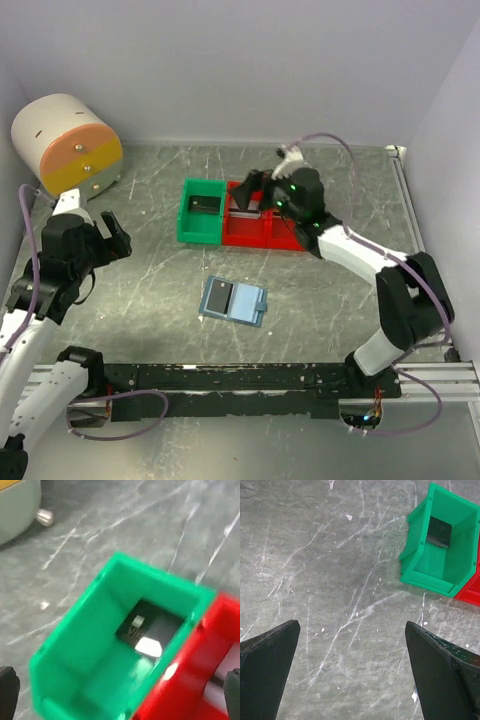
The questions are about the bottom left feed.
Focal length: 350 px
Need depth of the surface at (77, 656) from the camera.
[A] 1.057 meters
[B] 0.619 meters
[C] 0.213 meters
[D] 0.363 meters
D
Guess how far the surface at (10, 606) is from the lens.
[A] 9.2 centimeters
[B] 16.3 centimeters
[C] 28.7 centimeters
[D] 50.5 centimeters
D
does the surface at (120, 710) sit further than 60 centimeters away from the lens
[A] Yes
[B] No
B
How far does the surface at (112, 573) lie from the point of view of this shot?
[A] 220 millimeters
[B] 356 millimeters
B
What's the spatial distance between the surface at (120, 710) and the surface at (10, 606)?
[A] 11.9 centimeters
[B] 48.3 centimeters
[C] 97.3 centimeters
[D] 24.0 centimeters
D
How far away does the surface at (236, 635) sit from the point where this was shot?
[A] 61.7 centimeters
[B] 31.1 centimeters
B
